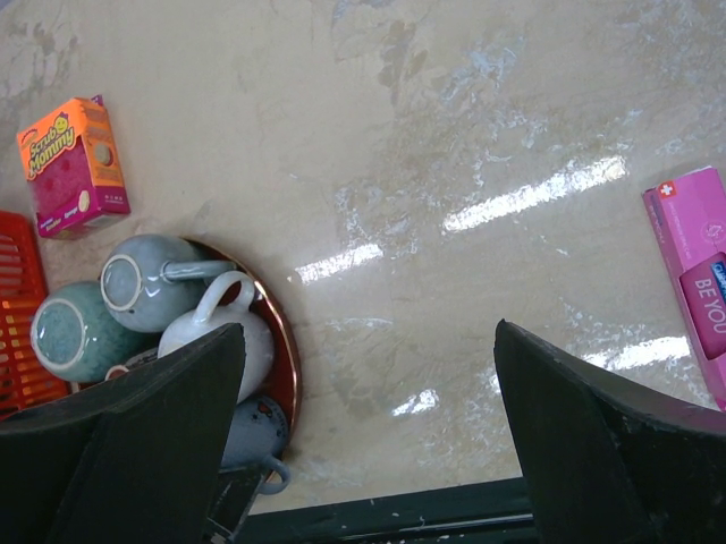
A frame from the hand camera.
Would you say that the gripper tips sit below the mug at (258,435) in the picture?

No.

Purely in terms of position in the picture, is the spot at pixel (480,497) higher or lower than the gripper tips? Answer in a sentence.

In the picture, the spot at pixel (480,497) appears lower than the gripper tips.

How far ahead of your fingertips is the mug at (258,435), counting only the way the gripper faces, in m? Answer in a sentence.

The forward offset of the mug at (258,435) from the gripper's fingertips along the tool axis is 0.070 meters.

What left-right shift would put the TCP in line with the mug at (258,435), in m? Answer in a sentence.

Measured sideways from the fingers, the position of the mug at (258,435) is 0.105 meters to the left.

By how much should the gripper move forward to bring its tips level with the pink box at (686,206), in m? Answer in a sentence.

The pink box at (686,206) lies ahead of the gripper tips, along the gripper axis, by 0.147 meters.

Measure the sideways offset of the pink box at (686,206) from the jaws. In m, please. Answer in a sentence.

Taken left-right from the claw, the pink box at (686,206) is located 0.214 meters to the right.

